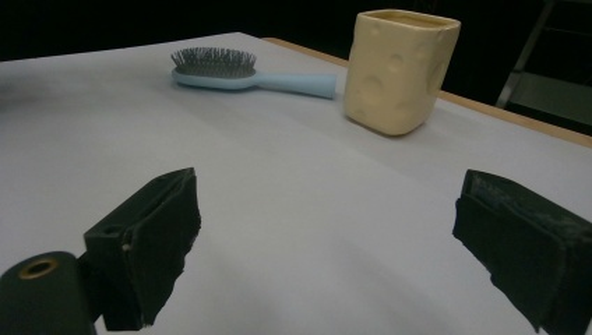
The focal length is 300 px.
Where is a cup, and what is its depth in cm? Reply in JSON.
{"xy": [404, 45], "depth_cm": 26.9}
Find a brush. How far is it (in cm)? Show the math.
Position in the image: (214, 67)
Edge pixels: (177, 64), (335, 78)
Apparent size = √((335 − 177)² + (78 − 64)²) = 159 px
True size ≈ 20.9 cm
Distance from the camera = focal length × true size / apparent size = 300 × 20.9 / 159 = 39.4 cm
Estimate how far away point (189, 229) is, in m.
0.083
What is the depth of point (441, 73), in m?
0.312
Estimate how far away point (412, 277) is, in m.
0.184
